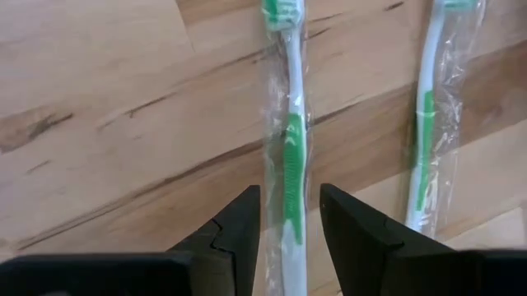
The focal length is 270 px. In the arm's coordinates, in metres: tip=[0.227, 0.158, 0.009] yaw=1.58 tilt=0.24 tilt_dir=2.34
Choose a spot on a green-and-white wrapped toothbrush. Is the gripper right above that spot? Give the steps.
Green-and-white wrapped toothbrush: pixel (290, 140)
Where the gripper would land: (286, 182)
Offset right in the image: about 0.001 m
Offset up in the image: about 0.019 m
Image right, in the arm's axes = (cos(yaw), sin(yaw)) = (cos(1.58), sin(1.58)) = (-0.009, 1.000)
Image up, in the arm's axes = (-sin(yaw), cos(yaw)) = (-1.000, -0.009)
Move = offset right * image right + offset up * image up = 0.001 * (-0.009, 1.000) + 0.019 * (-1.000, -0.009) = (-0.019, 0.001) m
Target = tip + move = (0.227, 0.158) + (-0.019, 0.001) = (0.208, 0.159) m
Length of the move = sqrt((-0.019)^2 + 0.001^2) = 0.019 m
Lined up (within 0.02 m)? 0.019 < 0.02, so yes
